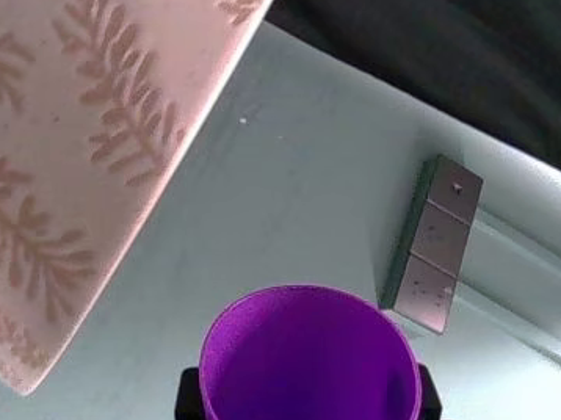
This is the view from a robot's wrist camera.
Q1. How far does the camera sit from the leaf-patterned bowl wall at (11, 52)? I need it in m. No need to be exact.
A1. The leaf-patterned bowl wall at (11, 52) sits about 0.08 meters away.

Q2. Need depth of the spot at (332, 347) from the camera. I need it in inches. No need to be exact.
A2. 6 inches or so.

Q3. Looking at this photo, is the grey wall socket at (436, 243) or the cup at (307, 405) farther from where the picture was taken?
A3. It would be the grey wall socket.

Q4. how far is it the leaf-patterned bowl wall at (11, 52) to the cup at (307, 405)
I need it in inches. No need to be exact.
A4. They're about 5 inches apart.

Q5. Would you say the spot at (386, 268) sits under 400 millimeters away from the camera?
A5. no

